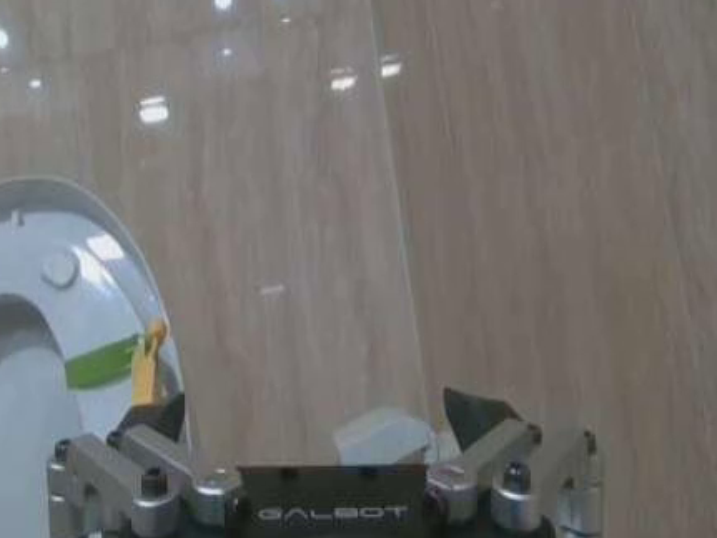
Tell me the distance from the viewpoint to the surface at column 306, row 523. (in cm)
Approximately 12.7 cm

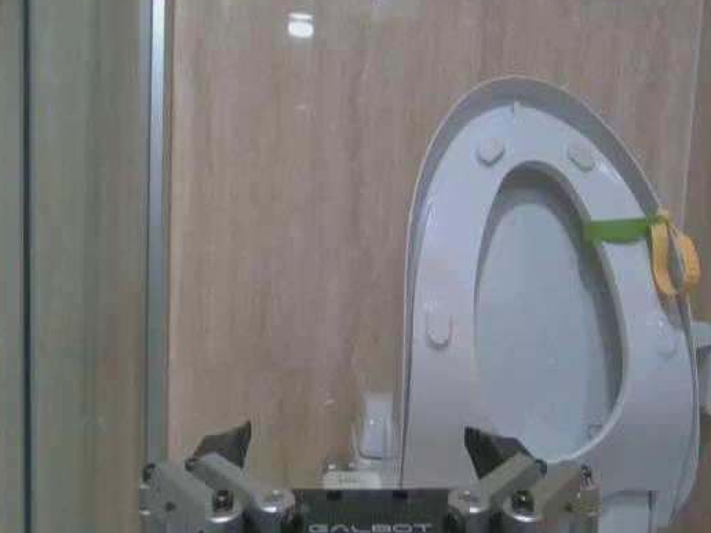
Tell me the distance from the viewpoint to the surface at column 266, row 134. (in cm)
Approximately 90.1 cm

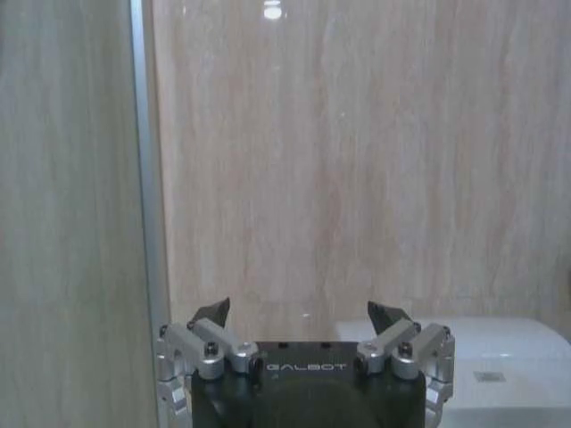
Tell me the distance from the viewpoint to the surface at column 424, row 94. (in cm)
Approximately 65.0 cm

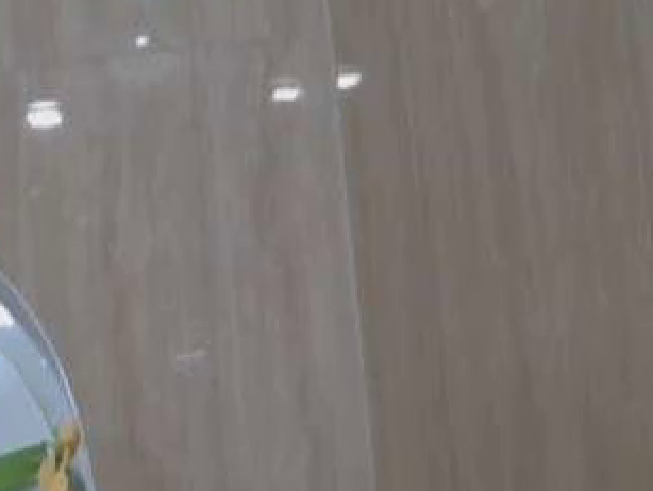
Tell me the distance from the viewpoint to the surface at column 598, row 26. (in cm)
Approximately 40.8 cm

